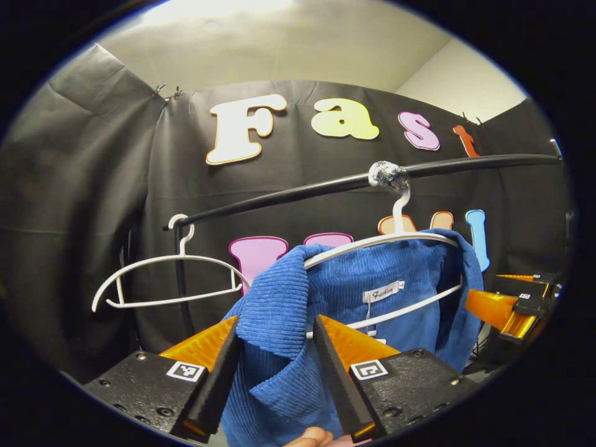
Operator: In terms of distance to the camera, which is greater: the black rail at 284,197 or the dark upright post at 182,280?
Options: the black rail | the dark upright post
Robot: the dark upright post
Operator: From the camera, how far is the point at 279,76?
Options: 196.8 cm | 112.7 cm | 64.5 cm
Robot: 64.5 cm
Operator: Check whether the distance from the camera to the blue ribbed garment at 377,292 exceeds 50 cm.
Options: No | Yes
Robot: No
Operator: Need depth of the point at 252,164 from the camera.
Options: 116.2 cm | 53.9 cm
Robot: 53.9 cm
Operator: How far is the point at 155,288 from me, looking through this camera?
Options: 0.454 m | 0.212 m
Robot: 0.454 m
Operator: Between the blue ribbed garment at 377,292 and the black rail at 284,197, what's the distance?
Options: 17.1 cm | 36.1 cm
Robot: 17.1 cm
